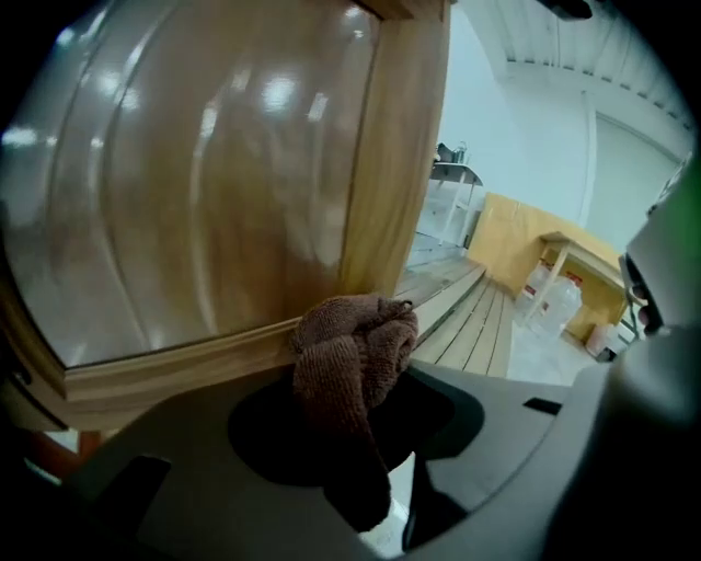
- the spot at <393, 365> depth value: 7 cm.
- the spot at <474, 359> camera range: 50 cm.
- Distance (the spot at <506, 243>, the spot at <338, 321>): 208 cm.
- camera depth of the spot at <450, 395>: 5 cm.
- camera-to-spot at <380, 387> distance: 7 cm.
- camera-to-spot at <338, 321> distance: 8 cm.
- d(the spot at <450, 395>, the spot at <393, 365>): 3 cm.
